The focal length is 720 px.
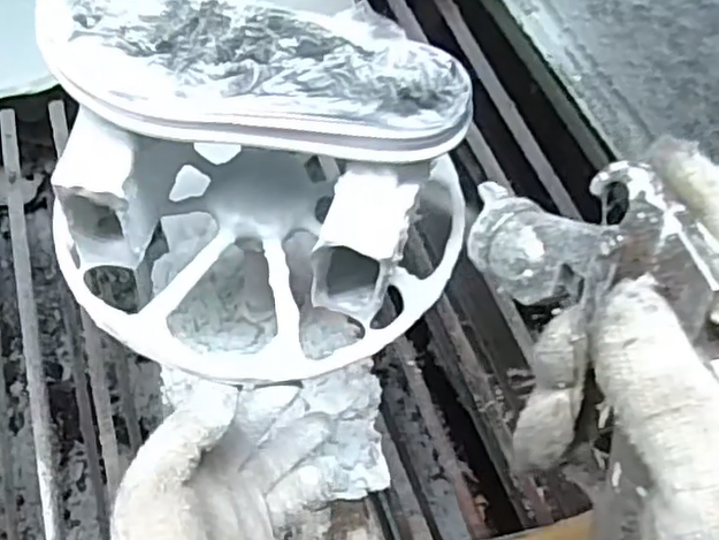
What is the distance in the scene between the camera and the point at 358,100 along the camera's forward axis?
0.39 m

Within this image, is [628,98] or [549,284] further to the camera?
[628,98]

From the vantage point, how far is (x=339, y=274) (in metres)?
0.47

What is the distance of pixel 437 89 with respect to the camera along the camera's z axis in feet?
1.31

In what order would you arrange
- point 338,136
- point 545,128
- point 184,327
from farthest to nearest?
1. point 545,128
2. point 184,327
3. point 338,136

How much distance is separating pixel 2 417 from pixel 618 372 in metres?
1.08

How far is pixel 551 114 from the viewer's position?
3.251ft

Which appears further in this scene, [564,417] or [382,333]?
[382,333]

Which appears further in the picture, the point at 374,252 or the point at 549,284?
the point at 374,252

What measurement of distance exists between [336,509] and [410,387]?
7.56 inches

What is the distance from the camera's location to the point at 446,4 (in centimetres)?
112.4

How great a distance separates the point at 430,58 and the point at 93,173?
0.20m

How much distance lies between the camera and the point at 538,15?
0.82 metres

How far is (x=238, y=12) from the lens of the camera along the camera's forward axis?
416mm

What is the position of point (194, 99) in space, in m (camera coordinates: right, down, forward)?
(-0.090, -0.092, 0.387)

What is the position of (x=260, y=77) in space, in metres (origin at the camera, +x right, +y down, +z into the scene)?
(-0.056, -0.105, 0.399)

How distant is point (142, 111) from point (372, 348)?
19.7 cm

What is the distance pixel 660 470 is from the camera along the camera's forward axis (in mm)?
209

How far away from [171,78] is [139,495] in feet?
0.73

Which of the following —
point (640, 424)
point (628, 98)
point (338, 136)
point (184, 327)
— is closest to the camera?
point (640, 424)

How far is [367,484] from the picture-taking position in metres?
0.61

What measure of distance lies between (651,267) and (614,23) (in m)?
0.57

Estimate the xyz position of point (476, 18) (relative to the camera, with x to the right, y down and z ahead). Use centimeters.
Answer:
(16.2, -35.7, 109.3)
